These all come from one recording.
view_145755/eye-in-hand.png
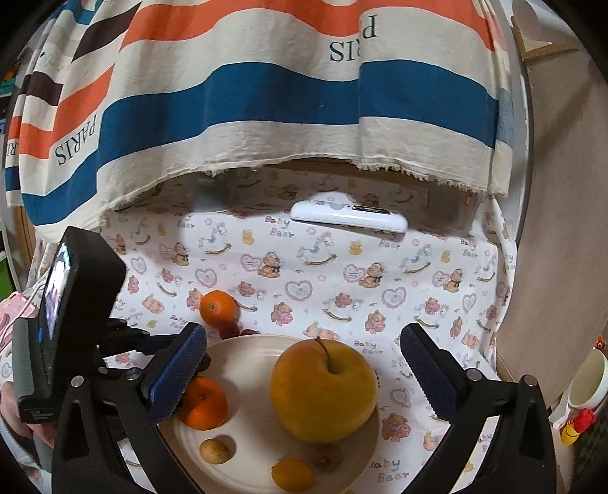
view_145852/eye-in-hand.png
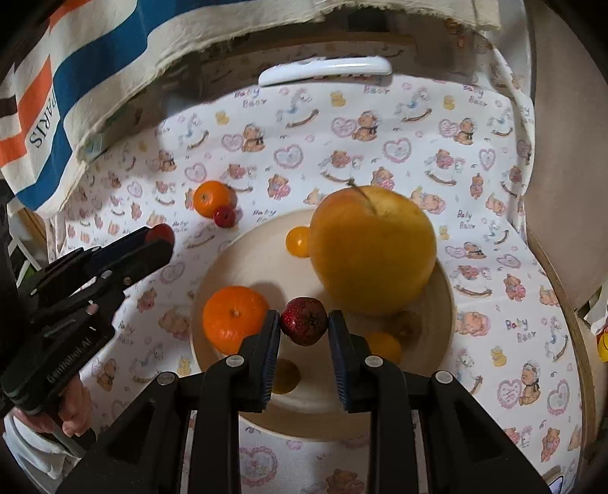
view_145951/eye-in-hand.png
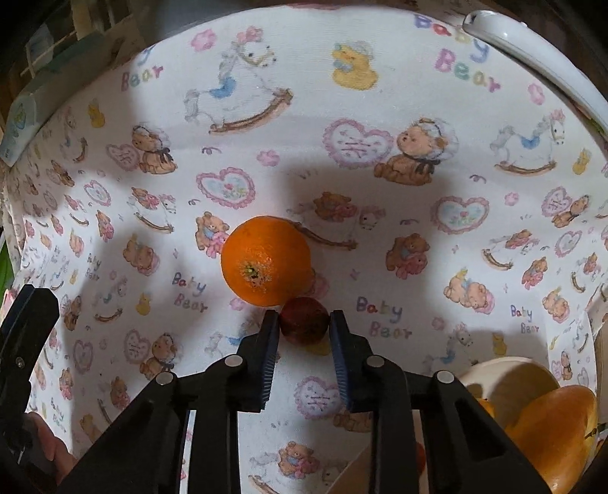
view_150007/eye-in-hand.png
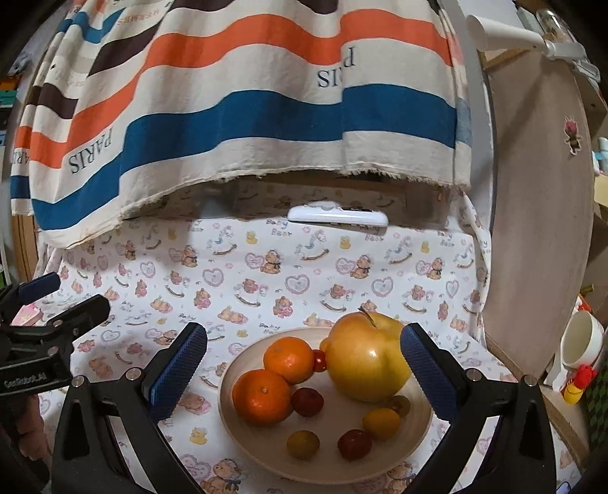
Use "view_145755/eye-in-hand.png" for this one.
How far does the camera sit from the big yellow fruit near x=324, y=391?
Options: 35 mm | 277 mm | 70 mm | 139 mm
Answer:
139 mm
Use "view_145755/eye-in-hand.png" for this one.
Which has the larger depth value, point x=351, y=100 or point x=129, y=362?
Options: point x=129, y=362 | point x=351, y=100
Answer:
point x=351, y=100
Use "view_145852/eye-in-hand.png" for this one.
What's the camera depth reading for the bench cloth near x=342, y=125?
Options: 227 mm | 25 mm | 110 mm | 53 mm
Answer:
227 mm
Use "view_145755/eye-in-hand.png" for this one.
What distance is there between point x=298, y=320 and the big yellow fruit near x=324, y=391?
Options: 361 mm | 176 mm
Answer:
176 mm
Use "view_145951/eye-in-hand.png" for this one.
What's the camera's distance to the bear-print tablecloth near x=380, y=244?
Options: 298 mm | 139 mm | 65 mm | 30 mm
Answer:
139 mm
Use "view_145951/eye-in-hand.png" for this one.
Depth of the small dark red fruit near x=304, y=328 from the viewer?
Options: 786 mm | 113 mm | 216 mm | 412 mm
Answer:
113 mm
